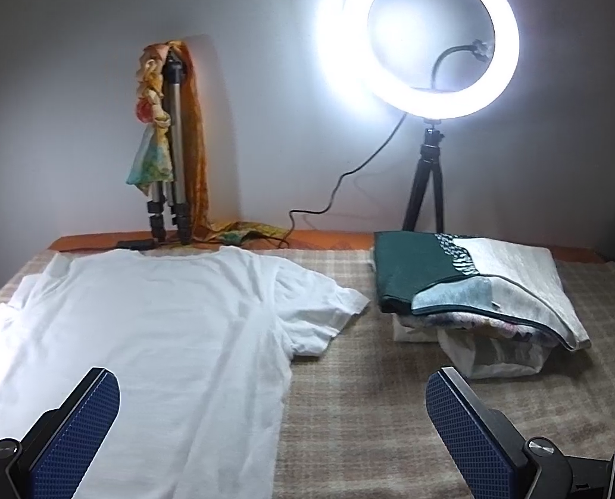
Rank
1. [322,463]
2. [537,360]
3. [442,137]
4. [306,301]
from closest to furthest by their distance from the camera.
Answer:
[322,463], [537,360], [306,301], [442,137]

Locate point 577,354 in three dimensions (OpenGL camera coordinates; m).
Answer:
(0.348, -0.126, -0.355)

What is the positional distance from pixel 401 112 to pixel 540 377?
43.4 cm

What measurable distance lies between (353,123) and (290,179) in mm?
141

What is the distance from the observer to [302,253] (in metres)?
0.559

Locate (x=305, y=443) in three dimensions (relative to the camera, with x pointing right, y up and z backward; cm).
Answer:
(0.1, -16.1, -27.3)

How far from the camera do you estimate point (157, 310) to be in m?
0.416

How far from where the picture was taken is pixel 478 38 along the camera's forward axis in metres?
0.448

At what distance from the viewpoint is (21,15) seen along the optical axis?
446mm

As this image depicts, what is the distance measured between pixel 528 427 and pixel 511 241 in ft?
1.473

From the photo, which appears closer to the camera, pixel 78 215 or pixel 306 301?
pixel 306 301

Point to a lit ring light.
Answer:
[435,35]

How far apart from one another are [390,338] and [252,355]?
0.152m

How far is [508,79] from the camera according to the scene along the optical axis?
0.420 m

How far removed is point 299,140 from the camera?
0.564 m

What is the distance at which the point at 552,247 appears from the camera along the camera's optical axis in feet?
2.071

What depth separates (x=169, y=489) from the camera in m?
0.221

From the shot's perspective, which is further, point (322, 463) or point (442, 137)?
point (442, 137)
